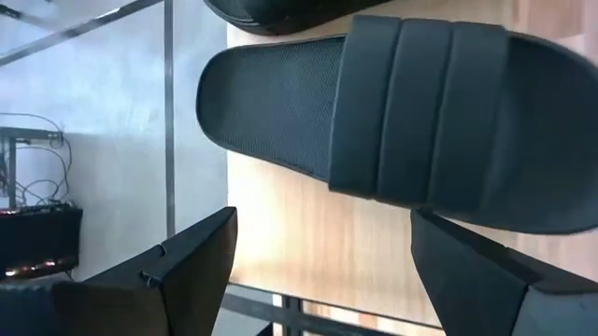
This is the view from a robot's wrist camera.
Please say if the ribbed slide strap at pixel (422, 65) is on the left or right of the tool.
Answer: right
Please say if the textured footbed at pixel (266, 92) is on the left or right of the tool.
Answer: left
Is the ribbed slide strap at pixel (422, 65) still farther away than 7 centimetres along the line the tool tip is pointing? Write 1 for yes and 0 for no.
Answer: 0
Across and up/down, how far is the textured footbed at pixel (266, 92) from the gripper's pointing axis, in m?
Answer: left: 0.032 metres, up: 0.036 metres
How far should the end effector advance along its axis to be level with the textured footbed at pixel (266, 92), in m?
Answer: about 0.102 metres
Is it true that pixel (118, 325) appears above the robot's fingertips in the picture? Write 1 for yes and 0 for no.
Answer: 0
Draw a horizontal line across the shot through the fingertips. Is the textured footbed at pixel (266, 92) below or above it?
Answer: above
